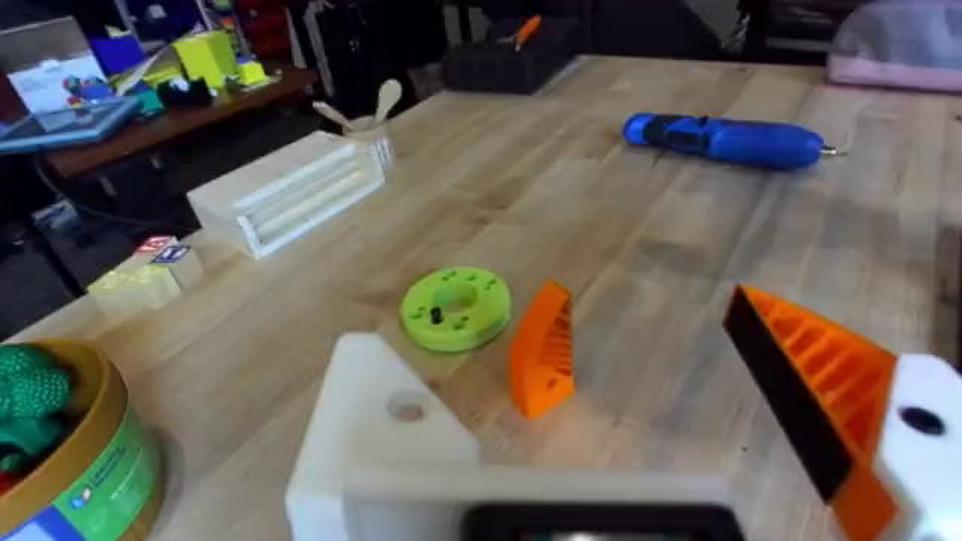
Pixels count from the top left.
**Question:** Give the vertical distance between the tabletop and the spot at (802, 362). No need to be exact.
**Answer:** 8 inches.

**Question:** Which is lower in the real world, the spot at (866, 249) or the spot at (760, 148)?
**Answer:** The spot at (866, 249).

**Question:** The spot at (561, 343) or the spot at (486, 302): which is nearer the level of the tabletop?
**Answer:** The spot at (486, 302).

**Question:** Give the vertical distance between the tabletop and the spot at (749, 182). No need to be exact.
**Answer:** 0 inches.

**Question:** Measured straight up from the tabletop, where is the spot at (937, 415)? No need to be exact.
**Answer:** 9 inches.

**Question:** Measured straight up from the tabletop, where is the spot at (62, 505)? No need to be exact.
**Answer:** 3 inches.

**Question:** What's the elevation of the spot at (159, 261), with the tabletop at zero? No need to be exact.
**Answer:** 1 inch.

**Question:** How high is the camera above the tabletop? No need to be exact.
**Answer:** 12 inches.

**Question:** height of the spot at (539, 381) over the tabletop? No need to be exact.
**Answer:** 1 inch.

